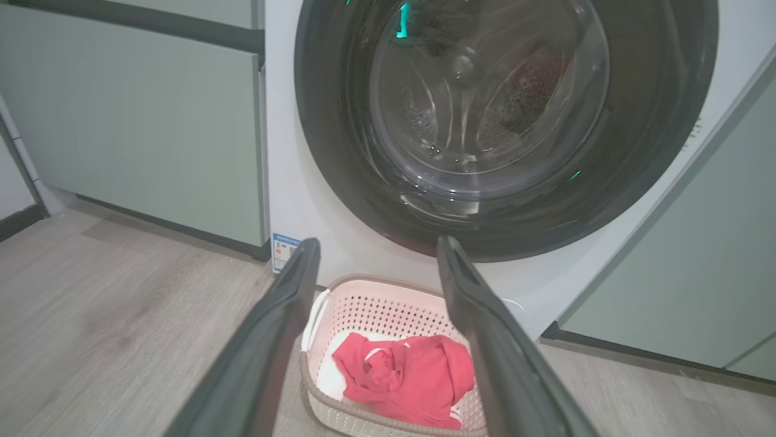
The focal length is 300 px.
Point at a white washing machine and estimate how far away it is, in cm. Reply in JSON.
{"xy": [494, 125], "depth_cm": 44.9}
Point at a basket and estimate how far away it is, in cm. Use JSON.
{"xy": [384, 308], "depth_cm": 59.9}
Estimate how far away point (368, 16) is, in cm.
35.8
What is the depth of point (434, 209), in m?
0.48
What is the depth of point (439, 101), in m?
0.45
